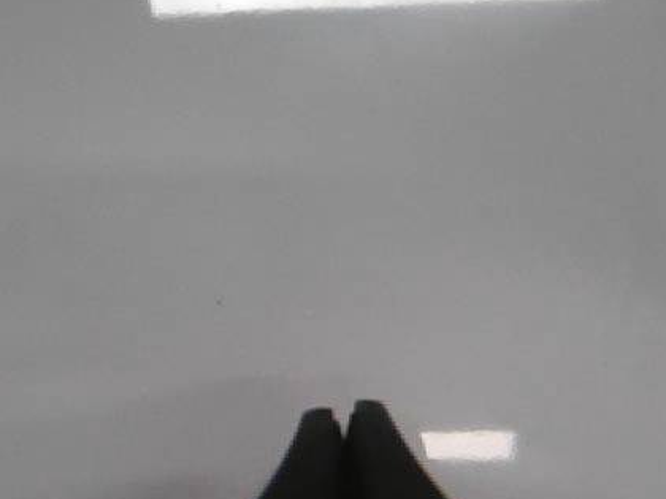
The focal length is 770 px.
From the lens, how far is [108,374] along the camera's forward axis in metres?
0.164

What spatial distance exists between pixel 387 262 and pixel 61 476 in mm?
82

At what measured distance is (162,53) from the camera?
0.172 m

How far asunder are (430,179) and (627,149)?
0.150ft

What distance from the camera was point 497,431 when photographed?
0.163 metres

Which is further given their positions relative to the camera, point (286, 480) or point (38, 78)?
point (38, 78)

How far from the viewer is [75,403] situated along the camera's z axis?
0.532 ft

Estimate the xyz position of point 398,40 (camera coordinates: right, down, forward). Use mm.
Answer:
(15, -47, 175)

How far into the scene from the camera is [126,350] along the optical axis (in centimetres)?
16.5

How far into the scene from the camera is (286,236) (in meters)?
0.170

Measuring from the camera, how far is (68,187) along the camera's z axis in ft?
0.560

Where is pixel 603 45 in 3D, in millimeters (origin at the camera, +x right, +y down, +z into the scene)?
(61, -46, 177)

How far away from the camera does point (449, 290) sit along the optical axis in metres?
0.169

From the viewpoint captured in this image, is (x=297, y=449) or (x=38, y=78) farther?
(x=38, y=78)

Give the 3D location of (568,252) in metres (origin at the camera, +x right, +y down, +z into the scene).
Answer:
(0.051, 0.001, 0.169)

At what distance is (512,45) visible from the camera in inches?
6.80

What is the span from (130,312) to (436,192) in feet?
0.233

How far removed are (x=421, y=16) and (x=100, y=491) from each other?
0.125 meters

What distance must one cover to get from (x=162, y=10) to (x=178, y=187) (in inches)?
1.59

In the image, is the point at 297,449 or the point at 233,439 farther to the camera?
the point at 233,439

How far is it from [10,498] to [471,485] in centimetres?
9.6
